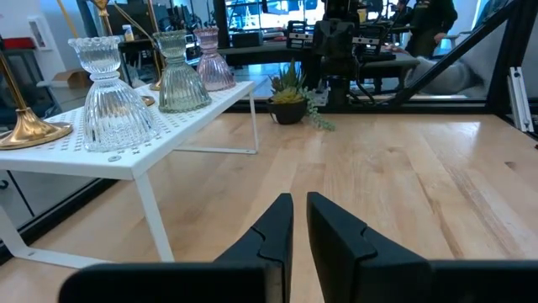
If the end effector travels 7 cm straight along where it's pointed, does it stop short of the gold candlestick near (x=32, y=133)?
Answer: Yes.
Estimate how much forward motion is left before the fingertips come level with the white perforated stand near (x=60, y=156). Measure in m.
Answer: The white perforated stand near (x=60, y=156) is 0.122 m ahead.
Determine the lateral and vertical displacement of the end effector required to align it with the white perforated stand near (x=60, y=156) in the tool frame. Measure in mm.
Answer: The sideways and vertical offset from the gripper's axis to the white perforated stand near (x=60, y=156) is 193 mm to the left and 27 mm down.
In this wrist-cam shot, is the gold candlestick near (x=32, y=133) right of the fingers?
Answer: No.
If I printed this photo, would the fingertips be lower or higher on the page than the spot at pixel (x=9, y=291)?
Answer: The fingertips are higher in the photo.
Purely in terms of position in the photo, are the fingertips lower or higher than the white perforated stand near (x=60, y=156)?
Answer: The fingertips are lower in the photo.
